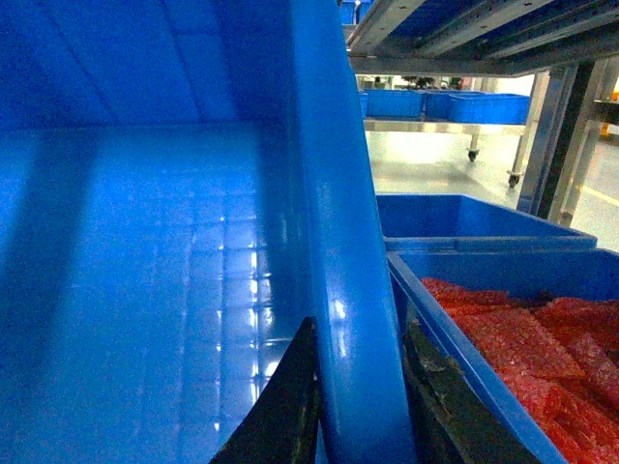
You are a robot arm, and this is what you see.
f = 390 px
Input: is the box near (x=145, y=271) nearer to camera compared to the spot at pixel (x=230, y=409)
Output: no
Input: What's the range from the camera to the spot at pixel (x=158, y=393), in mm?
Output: Maybe 215 millimetres.
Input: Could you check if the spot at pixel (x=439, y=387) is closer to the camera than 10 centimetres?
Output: yes
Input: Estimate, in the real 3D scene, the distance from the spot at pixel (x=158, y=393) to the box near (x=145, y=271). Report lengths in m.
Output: 0.077 metres or so.
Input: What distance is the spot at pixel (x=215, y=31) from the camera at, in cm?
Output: 23.3 centimetres from the camera.
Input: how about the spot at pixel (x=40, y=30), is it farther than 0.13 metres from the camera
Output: yes
